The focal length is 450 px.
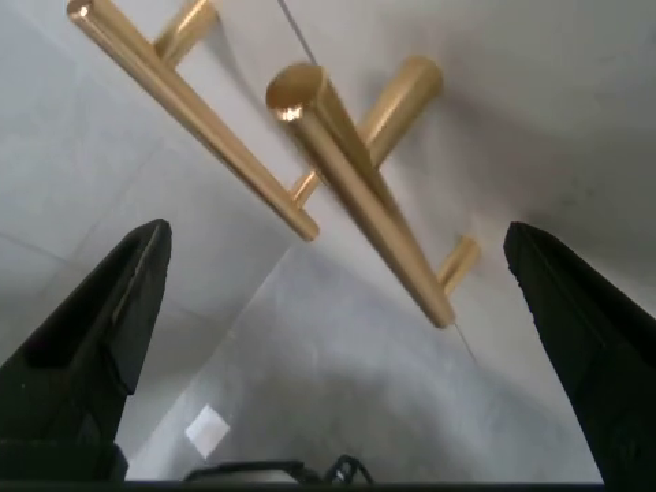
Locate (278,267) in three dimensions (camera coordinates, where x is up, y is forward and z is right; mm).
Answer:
(-44, 930, -105)

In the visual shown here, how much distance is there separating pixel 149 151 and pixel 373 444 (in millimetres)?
579

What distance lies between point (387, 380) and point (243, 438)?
30.6cm

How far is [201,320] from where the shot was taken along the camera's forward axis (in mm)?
855

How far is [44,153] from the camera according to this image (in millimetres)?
533

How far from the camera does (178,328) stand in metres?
0.829

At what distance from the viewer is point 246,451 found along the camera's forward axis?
2.760 ft

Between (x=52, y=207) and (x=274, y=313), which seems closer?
(x=52, y=207)

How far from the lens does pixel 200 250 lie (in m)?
0.771

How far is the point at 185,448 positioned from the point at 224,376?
0.170 metres

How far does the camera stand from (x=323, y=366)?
839mm

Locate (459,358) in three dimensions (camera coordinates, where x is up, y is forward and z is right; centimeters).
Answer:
(-18.8, 75.8, 21.8)

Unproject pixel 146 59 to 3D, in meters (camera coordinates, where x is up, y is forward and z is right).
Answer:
(0.066, 0.155, -0.064)

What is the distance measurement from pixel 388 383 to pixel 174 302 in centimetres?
40.4

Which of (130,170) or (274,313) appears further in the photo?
(274,313)

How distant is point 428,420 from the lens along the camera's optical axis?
728 millimetres

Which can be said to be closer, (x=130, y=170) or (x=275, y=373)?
(x=130, y=170)

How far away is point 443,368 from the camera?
75.4cm

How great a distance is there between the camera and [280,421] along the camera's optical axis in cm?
83.9

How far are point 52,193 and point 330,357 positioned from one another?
531 mm

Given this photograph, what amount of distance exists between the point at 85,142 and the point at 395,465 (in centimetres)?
65.6
